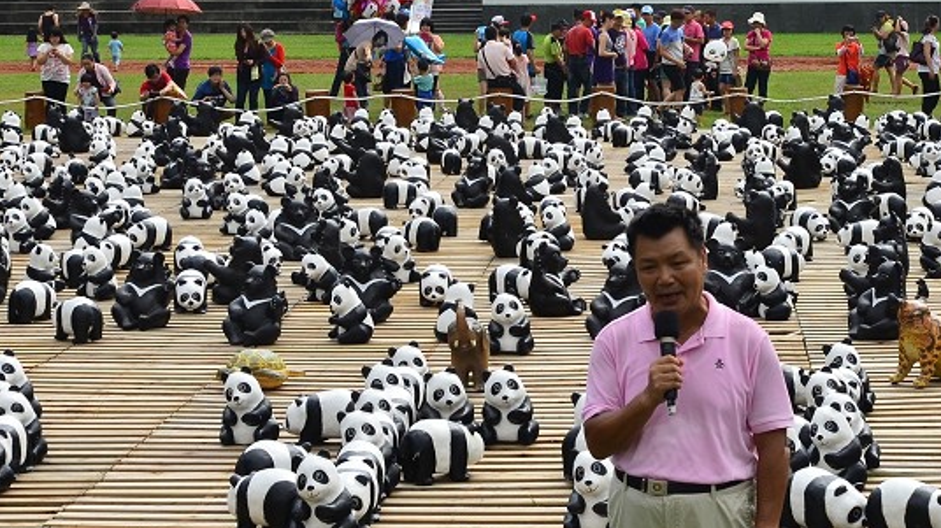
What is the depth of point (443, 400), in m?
12.133
